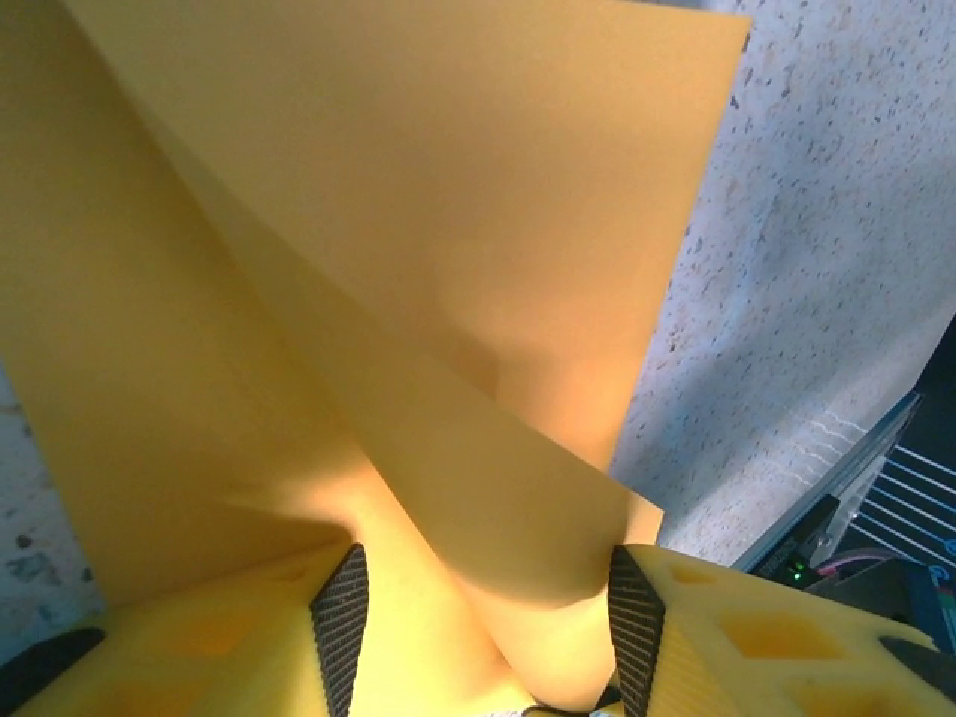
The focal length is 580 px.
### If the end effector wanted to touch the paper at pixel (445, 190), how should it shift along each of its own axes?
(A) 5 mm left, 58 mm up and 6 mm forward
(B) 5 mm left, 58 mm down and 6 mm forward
A

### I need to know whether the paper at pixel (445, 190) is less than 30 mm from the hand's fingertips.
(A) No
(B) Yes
A

